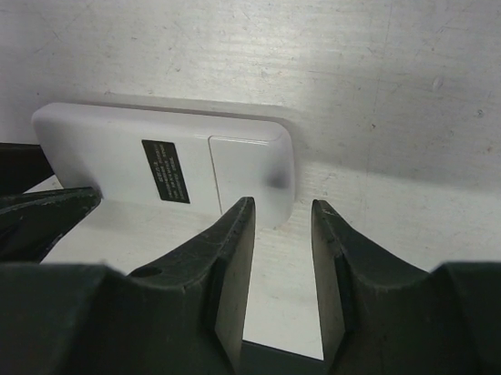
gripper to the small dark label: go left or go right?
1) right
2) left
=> 2
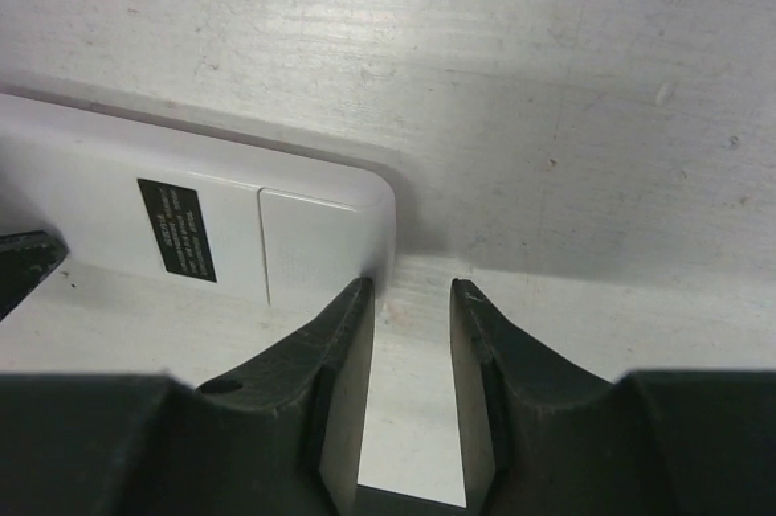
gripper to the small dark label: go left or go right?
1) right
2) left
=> 2
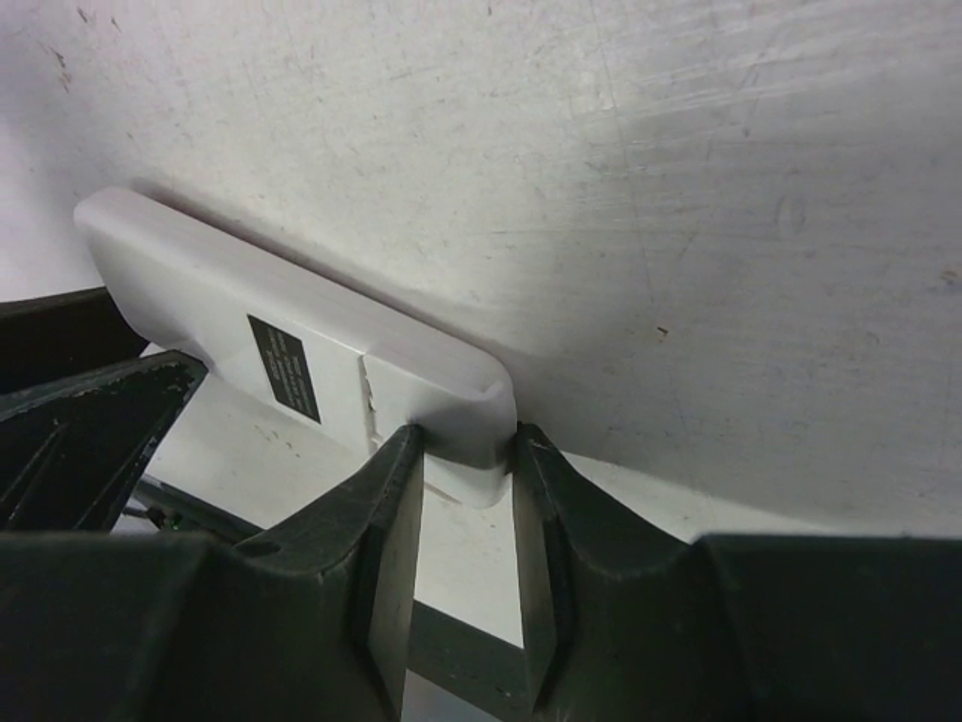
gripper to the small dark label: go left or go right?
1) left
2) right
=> 1
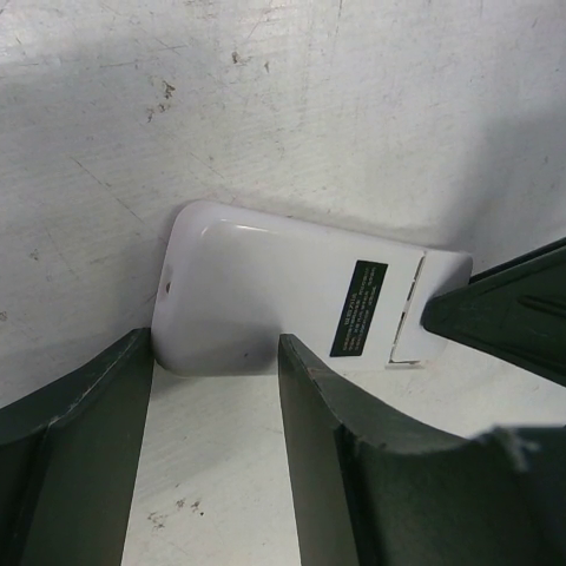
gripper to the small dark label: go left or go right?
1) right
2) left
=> 1
